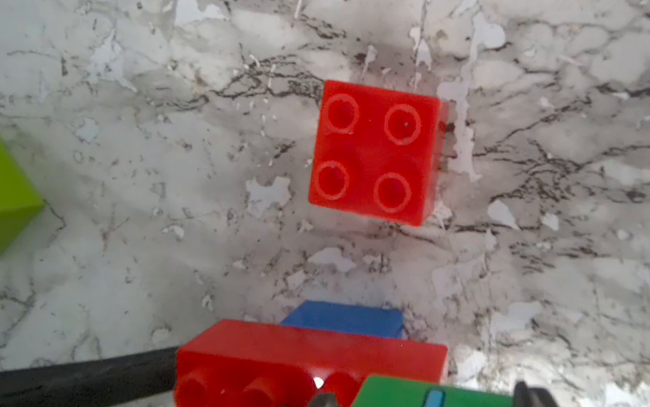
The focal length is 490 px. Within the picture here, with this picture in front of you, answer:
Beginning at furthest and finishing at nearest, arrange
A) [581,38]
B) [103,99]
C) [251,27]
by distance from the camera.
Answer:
[103,99] → [251,27] → [581,38]

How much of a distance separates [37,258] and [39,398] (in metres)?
0.068

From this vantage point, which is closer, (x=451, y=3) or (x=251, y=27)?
(x=451, y=3)

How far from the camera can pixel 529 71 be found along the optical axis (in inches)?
4.98

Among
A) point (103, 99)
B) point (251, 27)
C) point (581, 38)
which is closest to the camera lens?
point (581, 38)

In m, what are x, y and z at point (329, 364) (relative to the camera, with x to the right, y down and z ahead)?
(0.002, 0.034, 0.118)

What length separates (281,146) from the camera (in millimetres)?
156

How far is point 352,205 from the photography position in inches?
5.07

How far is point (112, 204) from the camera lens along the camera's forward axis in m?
0.180

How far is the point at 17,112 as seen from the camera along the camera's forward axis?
18.9 cm

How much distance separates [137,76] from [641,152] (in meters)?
0.157

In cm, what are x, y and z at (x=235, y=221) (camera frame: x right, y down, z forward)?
(-2.7, 0.4, 16.5)

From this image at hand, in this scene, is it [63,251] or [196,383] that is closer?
[196,383]

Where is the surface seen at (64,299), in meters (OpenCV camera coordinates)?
(-0.086, 0.029, 0.191)

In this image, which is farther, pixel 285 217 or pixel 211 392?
pixel 285 217

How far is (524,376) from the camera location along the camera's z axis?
0.451 feet

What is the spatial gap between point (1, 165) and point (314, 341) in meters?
0.127

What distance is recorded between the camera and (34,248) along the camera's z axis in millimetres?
193

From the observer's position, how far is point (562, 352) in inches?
5.23

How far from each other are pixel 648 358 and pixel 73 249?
0.185 metres

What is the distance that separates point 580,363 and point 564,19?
9.0 cm

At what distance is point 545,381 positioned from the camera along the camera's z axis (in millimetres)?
136

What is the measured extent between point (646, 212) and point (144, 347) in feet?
0.532
